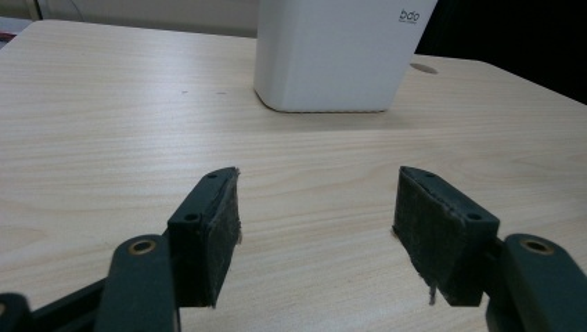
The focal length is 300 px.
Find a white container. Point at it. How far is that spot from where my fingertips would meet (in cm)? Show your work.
Where the fingertips would meet: at (319, 186), depth: about 11.4 cm
White container: at (337, 44), depth: about 24.7 cm
Ahead = object depth - fingertip depth = 24.7 - 11.4 = 13.3 cm
Right of the fingertips: about 2.6 cm
Down from the fingertips: about -10.7 cm
Distance = sqrt(ahead^2 + right^2 + down^2) = sqrt(13.3^2 + 2.6^2 + (-10.7)^2) = 17.3 cm
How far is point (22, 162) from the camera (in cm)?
16.8
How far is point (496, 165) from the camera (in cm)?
27.5
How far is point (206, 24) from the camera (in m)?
1.465
